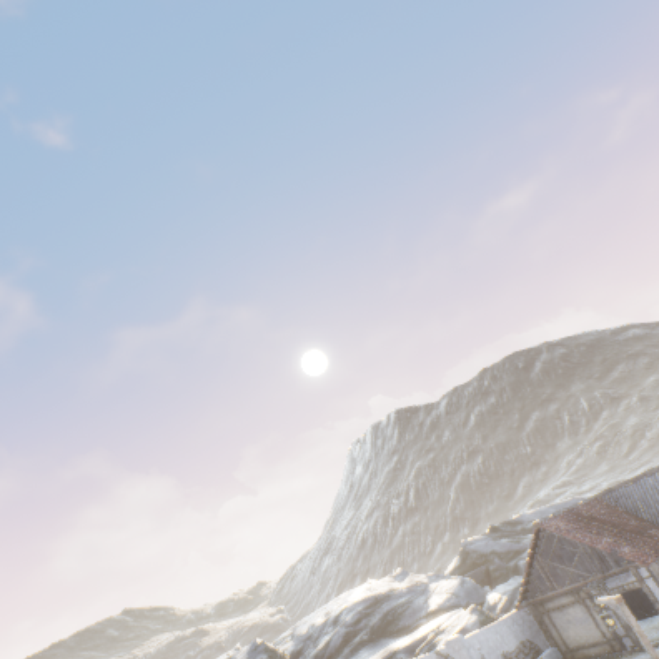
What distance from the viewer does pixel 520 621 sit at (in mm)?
24616

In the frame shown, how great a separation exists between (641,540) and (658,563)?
1795 mm

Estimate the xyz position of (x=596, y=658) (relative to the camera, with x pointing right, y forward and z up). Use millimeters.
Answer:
(11259, 22947, -14282)

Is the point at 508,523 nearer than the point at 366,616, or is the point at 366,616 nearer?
the point at 366,616

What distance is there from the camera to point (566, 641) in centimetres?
2391

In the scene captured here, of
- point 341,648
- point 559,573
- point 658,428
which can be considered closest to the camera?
point 559,573

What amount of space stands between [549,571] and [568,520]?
258 centimetres

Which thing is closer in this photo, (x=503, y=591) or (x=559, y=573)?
(x=559, y=573)

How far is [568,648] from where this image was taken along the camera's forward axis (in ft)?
78.2

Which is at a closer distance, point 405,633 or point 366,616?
point 405,633

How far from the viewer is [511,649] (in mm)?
23328

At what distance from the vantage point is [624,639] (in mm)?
22580

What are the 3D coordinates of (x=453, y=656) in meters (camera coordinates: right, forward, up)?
(5.15, 22.03, -14.08)

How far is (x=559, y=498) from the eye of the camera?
78625 mm

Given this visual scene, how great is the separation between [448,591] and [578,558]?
1578 cm

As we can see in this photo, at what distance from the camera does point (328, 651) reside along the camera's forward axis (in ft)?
110

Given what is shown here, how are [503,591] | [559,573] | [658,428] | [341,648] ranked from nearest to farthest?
[559,573] < [341,648] < [503,591] < [658,428]

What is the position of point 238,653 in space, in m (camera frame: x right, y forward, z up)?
(-6.36, 33.87, -22.54)

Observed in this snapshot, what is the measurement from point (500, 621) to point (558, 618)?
258 centimetres

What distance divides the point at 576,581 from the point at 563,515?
3300mm

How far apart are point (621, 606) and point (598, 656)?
26.1 ft

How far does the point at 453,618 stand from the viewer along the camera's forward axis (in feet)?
97.2

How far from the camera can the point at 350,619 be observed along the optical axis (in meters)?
35.9
